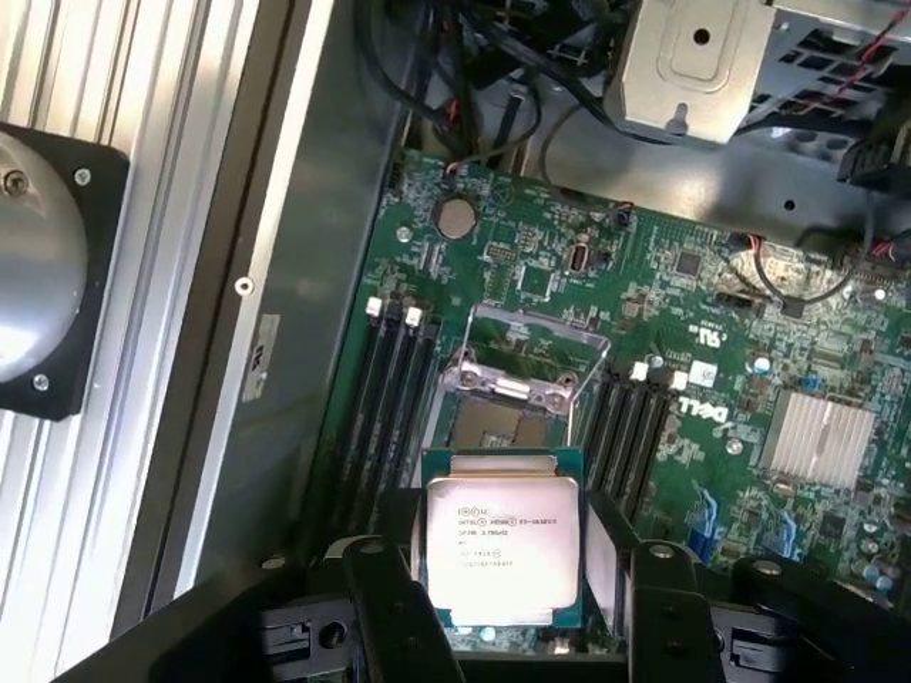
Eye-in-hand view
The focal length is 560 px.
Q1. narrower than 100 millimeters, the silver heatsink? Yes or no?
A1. Yes.

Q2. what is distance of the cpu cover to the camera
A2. About 284 millimeters.

